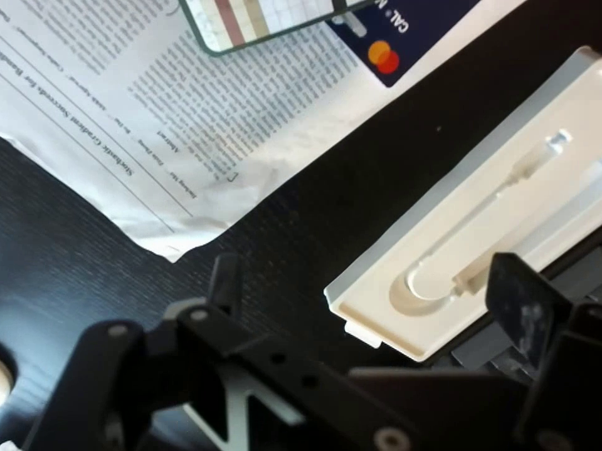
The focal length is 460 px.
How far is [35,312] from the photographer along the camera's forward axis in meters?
0.310

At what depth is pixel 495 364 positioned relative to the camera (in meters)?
0.323

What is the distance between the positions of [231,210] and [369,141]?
0.090m

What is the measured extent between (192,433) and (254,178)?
245 mm

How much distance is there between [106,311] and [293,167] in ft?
0.547

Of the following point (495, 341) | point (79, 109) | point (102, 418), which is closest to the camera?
point (102, 418)

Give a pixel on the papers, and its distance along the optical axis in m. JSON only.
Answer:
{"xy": [91, 156], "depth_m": 0.252}

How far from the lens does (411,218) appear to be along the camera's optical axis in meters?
0.286

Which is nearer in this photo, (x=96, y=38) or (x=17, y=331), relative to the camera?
(x=96, y=38)

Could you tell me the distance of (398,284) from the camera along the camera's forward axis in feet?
1.008

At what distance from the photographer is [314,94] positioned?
0.799ft

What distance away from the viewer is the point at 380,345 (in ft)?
1.143

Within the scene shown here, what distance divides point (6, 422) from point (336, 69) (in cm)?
38.4

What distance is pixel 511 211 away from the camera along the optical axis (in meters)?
0.281

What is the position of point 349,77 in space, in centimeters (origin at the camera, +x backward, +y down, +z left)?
(-24.0, -7.7, -2.5)

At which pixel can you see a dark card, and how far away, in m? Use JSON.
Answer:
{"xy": [409, 37], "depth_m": 0.232}

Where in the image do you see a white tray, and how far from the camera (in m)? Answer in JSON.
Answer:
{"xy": [504, 187], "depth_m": 0.271}

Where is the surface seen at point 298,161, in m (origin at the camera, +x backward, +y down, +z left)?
(-0.262, -0.036, 0.001)

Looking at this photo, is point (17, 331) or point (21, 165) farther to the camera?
point (17, 331)

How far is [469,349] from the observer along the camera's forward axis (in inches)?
12.95
